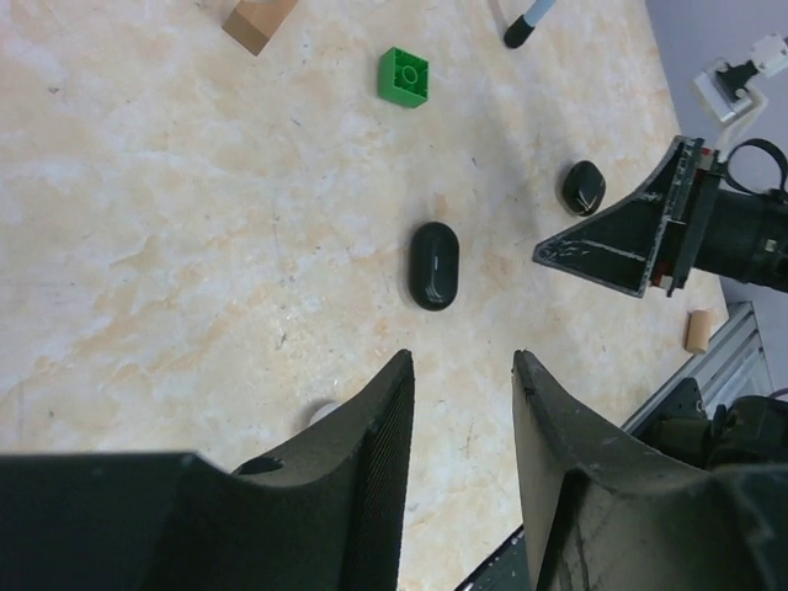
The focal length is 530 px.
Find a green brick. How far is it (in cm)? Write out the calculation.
Pixel: (403, 67)
Endpoints: (403, 51), (403, 105)
Size in the image = 105 - 51 = 54 px
True size ~ 3.9 cm
Depth = focal length * true size / size in the image = 530 * 3.9 / 54 = 38.3 cm
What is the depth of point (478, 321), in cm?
44.3
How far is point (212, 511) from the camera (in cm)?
3.6
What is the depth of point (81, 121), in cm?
27.7
